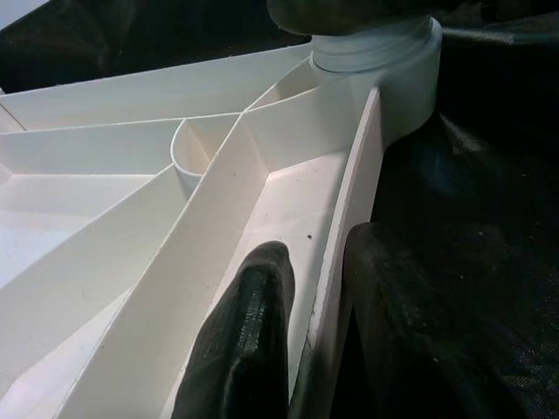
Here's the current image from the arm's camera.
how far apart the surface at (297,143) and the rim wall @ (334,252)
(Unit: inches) 4.3 inches.
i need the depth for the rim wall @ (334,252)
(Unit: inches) 3.3 inches.
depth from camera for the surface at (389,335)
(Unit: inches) 2.5 inches.
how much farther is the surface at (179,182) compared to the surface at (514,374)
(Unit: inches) 3.5 inches.
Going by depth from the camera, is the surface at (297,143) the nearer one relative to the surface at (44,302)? No.
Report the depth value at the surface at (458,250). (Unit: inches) 4.9 inches.
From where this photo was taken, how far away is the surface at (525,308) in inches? 3.8 inches.
